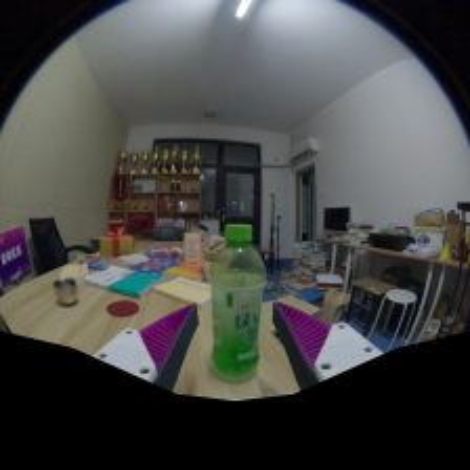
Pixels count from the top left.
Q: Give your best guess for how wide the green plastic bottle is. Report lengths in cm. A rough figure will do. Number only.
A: 5
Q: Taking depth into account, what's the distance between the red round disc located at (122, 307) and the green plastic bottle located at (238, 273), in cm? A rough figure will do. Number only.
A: 37
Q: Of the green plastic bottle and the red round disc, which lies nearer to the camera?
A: green plastic bottle
